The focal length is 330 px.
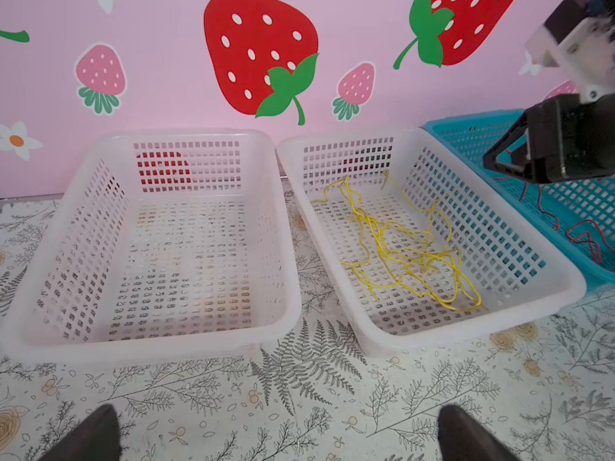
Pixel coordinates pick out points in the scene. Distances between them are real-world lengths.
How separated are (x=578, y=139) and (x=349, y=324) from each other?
0.283 meters

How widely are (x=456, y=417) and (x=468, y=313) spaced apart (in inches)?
15.90

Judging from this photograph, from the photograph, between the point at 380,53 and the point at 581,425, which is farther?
the point at 380,53

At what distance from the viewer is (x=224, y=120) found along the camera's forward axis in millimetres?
557

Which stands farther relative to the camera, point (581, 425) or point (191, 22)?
point (191, 22)

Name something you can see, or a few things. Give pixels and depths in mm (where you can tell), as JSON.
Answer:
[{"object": "white corner basket", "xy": [140, 346]}, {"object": "tabletop", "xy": [333, 414], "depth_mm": 346}]

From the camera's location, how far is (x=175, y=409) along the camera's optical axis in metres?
0.329

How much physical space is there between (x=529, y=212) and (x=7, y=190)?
0.801 m

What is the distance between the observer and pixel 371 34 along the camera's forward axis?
0.535m

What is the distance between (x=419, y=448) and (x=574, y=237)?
448 millimetres

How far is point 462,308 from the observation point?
0.450 m

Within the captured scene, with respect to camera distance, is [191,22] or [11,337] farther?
[191,22]

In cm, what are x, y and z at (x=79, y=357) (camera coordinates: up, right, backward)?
(-9.7, -18.8, -25.3)

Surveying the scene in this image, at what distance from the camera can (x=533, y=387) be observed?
1.297 feet

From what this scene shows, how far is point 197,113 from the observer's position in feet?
1.761

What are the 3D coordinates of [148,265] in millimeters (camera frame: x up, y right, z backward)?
(-46, -225, -442)

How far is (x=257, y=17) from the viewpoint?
1.560 feet

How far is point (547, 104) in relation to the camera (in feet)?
0.970
